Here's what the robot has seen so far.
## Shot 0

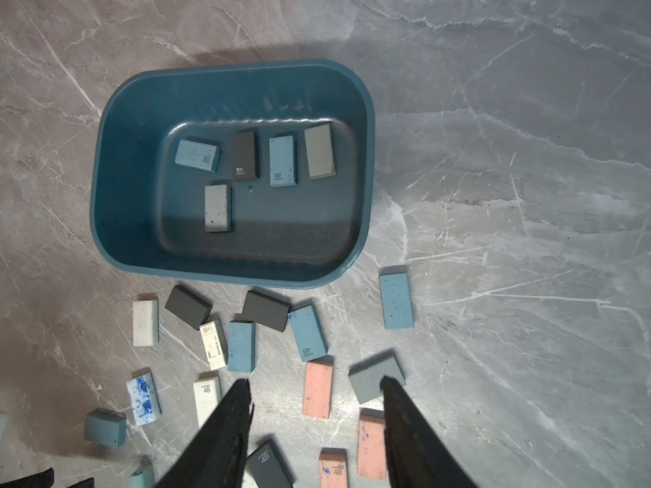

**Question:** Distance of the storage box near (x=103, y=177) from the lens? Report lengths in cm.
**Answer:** 24.1 cm.

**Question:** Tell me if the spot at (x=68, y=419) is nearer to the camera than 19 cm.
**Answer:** Nope.

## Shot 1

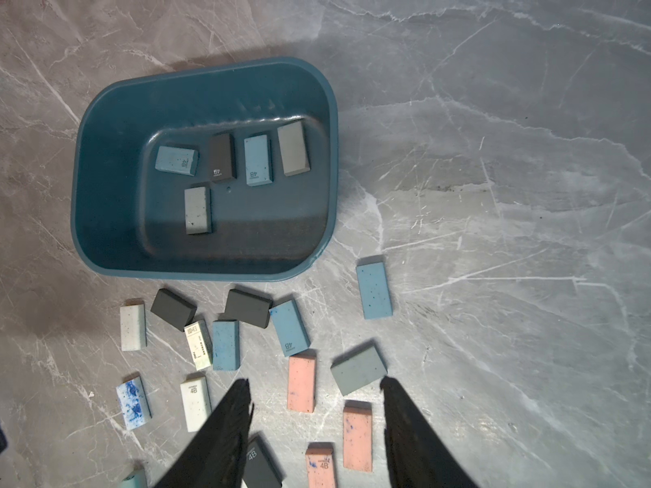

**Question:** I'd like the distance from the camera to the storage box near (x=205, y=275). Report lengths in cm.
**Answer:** 21.1 cm.

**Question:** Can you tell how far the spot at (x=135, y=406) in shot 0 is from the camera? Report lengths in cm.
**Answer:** 28.2 cm.

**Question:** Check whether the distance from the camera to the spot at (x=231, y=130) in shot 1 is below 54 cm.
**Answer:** Yep.

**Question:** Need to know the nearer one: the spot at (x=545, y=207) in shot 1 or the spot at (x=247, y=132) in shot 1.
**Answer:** The spot at (x=545, y=207) in shot 1.

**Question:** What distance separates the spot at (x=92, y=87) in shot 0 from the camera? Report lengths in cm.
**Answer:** 32.3 cm.

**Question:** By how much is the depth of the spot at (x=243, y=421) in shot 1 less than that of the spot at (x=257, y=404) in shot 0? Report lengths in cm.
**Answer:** 18.4 cm.

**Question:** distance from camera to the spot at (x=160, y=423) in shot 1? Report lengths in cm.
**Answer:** 28.7 cm.

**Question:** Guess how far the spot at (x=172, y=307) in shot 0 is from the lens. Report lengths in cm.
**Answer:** 28.0 cm.

